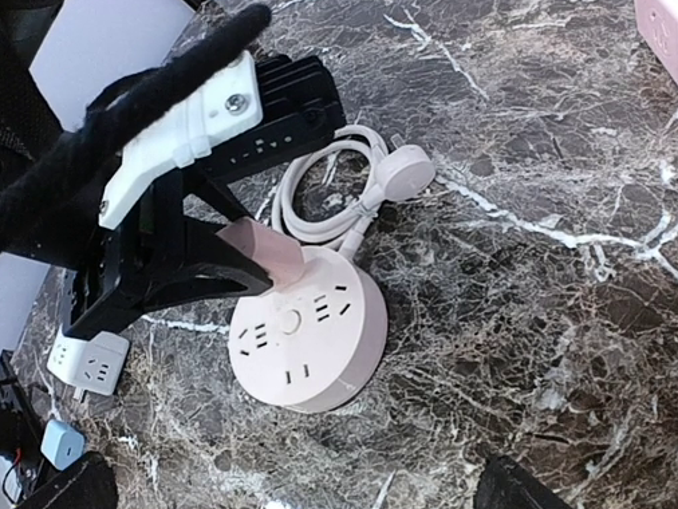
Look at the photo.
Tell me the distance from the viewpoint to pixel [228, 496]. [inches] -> roughly 10.7 in
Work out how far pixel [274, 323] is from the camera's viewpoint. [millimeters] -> roughly 276 mm
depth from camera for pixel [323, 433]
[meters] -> roughly 0.259 m
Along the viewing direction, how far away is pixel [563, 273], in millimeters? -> roughly 223 mm
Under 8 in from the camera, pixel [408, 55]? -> no
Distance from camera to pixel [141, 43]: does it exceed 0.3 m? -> yes
